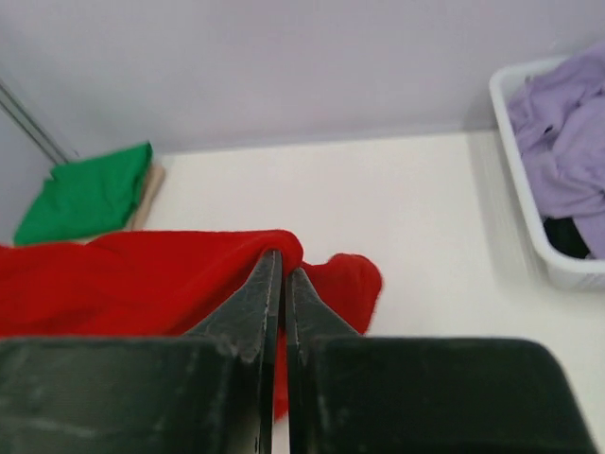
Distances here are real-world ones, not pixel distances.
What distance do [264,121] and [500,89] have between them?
404 millimetres

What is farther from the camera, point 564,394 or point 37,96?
point 37,96

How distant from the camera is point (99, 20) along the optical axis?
0.672 meters

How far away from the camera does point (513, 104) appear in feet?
1.879

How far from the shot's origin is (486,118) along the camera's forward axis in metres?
0.683

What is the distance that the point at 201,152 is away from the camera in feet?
2.732

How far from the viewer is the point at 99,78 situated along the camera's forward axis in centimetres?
76.8

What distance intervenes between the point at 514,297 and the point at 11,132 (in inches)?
39.15

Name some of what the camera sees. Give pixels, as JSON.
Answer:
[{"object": "cloth", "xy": [126, 285]}]

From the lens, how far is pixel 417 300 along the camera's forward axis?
20.09 inches

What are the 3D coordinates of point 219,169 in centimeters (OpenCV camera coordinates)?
(-15.9, -10.9, 77.8)

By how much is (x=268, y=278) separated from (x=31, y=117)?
100.1cm

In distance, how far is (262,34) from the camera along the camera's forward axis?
640 millimetres

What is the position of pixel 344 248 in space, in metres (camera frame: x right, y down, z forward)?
(0.060, 0.031, 0.588)

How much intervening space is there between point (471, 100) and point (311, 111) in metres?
0.267

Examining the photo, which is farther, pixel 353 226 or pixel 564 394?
pixel 353 226

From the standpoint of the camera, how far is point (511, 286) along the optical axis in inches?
19.43

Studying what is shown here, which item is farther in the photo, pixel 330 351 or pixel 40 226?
pixel 40 226
